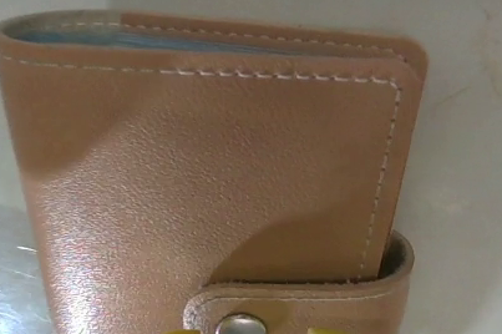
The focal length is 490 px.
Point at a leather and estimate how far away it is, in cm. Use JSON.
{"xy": [202, 186], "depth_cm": 8.6}
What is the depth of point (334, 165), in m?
0.083
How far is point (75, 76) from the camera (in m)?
0.078
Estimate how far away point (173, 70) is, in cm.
7.7
